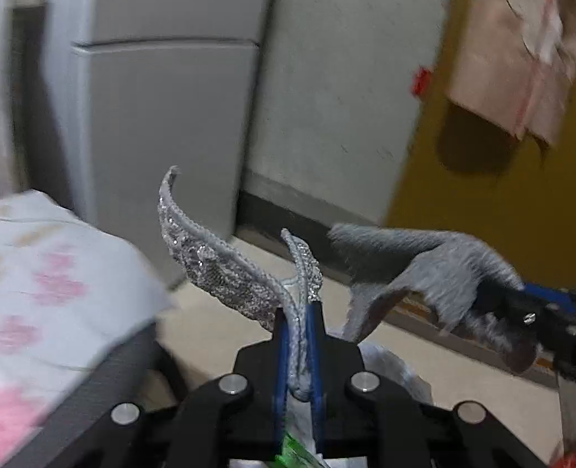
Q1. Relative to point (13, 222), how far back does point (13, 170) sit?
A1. 3.2 inches.

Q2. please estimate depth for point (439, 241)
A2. 7.4 inches.

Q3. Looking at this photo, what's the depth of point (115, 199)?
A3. 22.0 inches.

